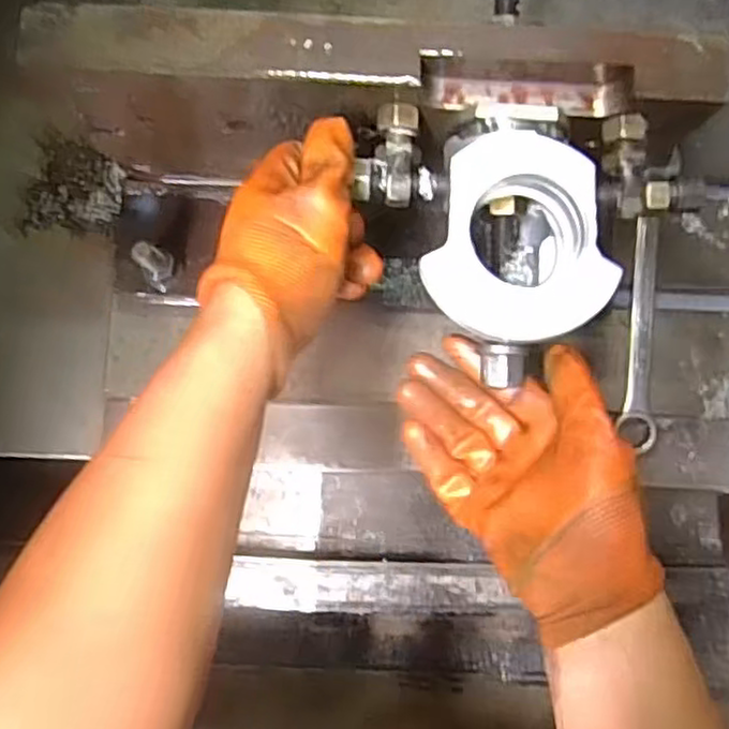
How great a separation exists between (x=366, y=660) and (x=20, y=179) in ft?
2.579

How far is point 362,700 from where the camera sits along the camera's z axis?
99.3cm

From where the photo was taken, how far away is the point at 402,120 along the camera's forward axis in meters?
0.421

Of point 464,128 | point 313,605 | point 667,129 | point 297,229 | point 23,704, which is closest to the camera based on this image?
point 23,704

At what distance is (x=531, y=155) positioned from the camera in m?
0.399

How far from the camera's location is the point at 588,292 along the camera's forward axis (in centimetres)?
39.4

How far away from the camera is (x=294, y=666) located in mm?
1084

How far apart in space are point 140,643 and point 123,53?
0.297 m

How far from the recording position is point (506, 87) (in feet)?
1.410

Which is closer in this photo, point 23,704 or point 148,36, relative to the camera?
point 23,704

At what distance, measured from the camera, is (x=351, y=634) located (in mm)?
1093

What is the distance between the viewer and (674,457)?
70.3 cm

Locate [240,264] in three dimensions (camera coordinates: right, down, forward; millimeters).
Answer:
(-65, -53, 385)

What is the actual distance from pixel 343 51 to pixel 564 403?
0.229 metres

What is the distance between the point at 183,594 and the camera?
31.4 centimetres

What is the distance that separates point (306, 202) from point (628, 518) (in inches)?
8.98

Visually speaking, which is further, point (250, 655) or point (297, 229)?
point (250, 655)

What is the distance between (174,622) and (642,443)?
1.442 ft

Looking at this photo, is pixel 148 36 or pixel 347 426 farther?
pixel 347 426

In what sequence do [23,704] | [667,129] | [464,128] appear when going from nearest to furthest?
[23,704]
[464,128]
[667,129]

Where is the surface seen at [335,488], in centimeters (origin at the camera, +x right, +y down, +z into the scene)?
(-3.5, 14.8, 90.6)

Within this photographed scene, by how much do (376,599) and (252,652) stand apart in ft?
0.897

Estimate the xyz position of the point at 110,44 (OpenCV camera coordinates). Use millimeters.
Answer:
(-139, -175, 393)
